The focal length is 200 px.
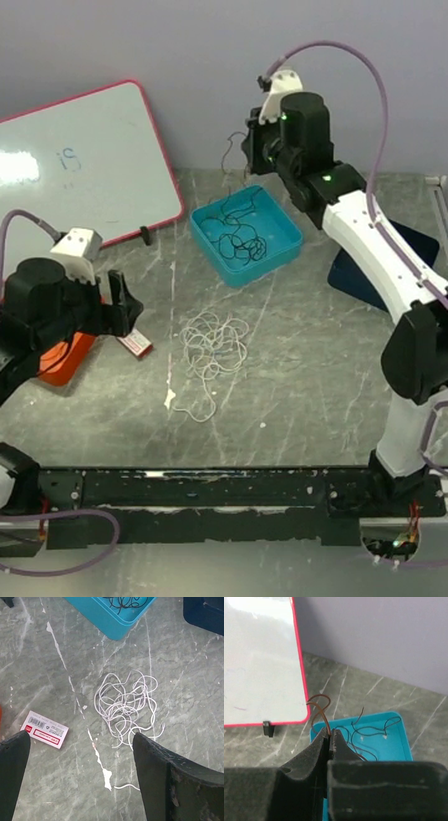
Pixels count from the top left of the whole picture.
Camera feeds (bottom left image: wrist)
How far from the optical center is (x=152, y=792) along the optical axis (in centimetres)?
10.5

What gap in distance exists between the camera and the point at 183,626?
0.499 m

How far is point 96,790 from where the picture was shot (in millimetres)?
339

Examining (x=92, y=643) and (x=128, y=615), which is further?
(x=128, y=615)

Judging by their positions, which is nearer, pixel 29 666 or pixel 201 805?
pixel 201 805

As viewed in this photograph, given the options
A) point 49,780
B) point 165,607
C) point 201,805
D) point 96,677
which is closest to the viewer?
point 201,805

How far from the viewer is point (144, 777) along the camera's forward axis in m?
0.118

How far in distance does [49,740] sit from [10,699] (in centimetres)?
9.4

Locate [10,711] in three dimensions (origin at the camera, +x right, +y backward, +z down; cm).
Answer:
(-16.5, -31.1, 0.5)

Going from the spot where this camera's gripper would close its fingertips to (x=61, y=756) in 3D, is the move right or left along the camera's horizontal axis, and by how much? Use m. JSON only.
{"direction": "left", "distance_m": 0.062}

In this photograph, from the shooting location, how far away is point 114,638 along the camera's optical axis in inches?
16.11

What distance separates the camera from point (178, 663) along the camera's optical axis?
0.468 m

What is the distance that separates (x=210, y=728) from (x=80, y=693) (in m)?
0.298

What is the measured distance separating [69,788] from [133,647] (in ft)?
1.002

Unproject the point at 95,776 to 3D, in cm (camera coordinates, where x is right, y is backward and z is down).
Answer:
(-2.9, -34.3, 11.6)

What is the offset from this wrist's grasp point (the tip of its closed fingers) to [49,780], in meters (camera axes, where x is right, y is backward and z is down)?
(-0.077, -0.166, 0.096)

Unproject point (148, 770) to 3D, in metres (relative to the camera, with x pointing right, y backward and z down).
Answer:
(0.019, -0.112, 0.034)

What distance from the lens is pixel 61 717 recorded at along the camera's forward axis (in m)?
0.342

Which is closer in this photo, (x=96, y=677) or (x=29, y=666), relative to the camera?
(x=29, y=666)

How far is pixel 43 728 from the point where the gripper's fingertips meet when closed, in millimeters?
185

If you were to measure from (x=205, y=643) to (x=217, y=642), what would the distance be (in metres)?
0.040

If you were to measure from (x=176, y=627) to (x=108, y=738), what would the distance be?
12.40 inches

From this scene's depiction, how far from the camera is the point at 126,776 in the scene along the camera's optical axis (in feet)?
1.198

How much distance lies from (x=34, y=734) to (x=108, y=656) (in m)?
0.210

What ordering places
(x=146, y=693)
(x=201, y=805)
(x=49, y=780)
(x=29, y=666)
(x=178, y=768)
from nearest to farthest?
(x=201, y=805)
(x=178, y=768)
(x=49, y=780)
(x=29, y=666)
(x=146, y=693)

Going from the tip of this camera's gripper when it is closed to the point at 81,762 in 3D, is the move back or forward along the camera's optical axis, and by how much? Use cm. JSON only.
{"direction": "forward", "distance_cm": 19.1}

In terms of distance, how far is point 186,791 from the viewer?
71mm
